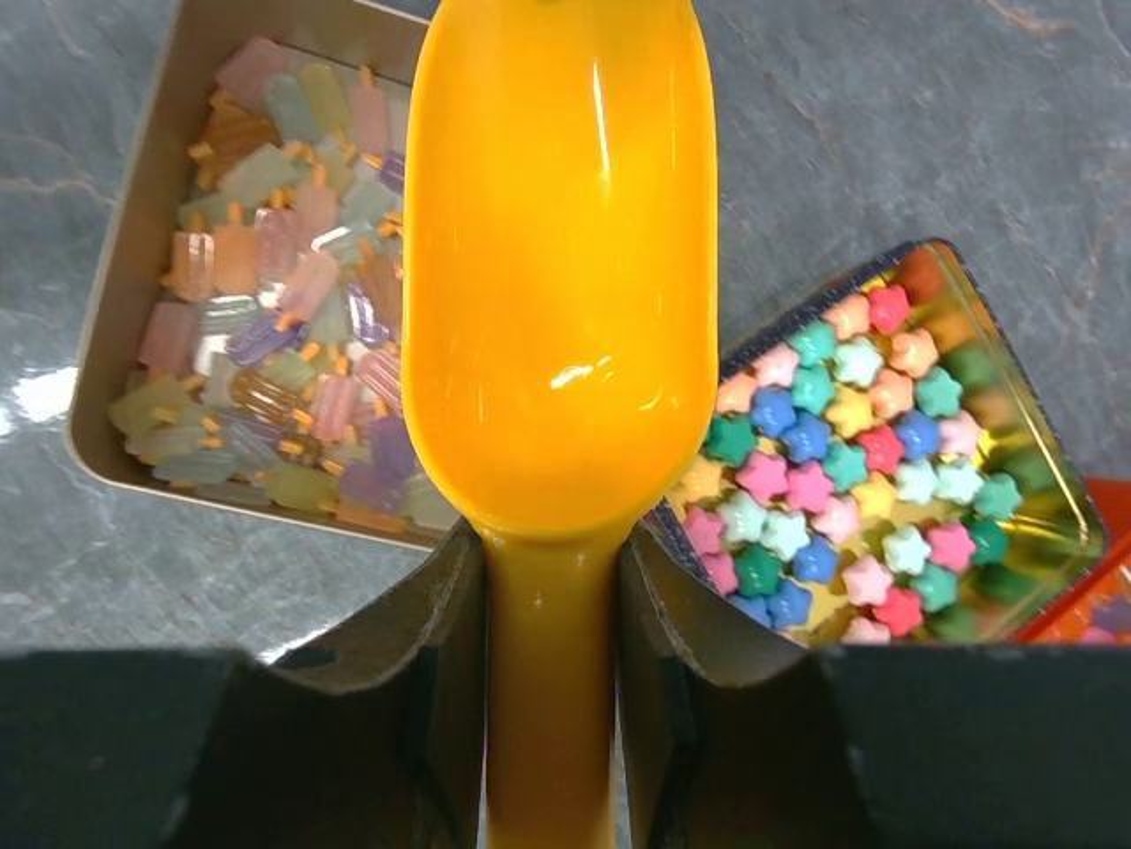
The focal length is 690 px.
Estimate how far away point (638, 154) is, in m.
0.137
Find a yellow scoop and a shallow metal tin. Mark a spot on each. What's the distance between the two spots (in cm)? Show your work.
Yellow scoop: pixel (562, 198), depth ~ 14.5 cm
Shallow metal tin: pixel (340, 30), depth ~ 27.3 cm
Gap across the image ~ 14.1 cm
Depth gap = 27.3 - 14.5 = 12.8 cm
Distance = sqrt(gap across the image**2 + depth gap**2) = sqrt(14.1**2 + 12.8**2) = 19.0 cm
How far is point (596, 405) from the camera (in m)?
0.133
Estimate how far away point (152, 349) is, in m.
0.268
